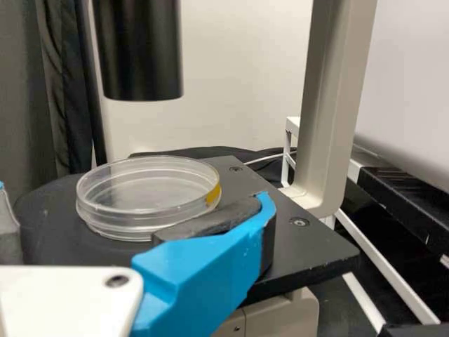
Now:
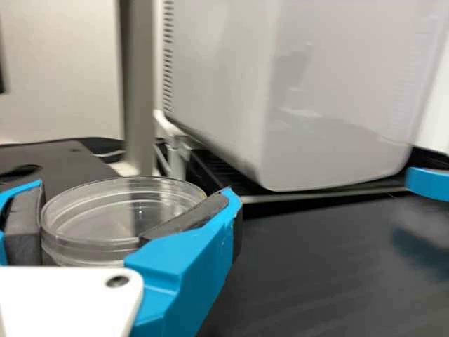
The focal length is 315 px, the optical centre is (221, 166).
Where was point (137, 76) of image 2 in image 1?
[347, 23]
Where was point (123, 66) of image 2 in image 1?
[322, 11]
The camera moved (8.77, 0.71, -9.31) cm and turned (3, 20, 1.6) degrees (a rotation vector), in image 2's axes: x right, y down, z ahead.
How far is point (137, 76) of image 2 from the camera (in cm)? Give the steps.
Same point in image 1: (347, 23)
Lens distortion: small
With the camera's turn undone = (347, 23) rotated by (-3, -20, -1.6) degrees = (226, 50)
Parallax in x = 226 − 137 = 89 px
Pixels from centre = 226 − 221 = 5 px
Depth = (focal length × move right − pixels from centre × move ahead) / parallax = (315 × 8.77 − 5 × (-9.31)) / 89 = (2762.55 − (-46.55)) / 89 = 2809.1 / 89 = 31.6 cm
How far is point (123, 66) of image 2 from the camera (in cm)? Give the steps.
Same point in image 1: (322, 11)
Lens distortion: small
With the camera's turn undone = (322, 11) rotated by (-3, -20, -1.6) degrees = (204, 36)
Parallax in x = 204 − 123 = 81 px
Pixels from centre = 204 − 221 = -17 px
Depth = (focal length × move right − pixels from centre × move ahead) / parallax = (315 × 8.77 − (-17) × (-9.31)) / 81 = (2762.55 − 158.27) / 81 = 2604.28 / 81 = 32.2 cm
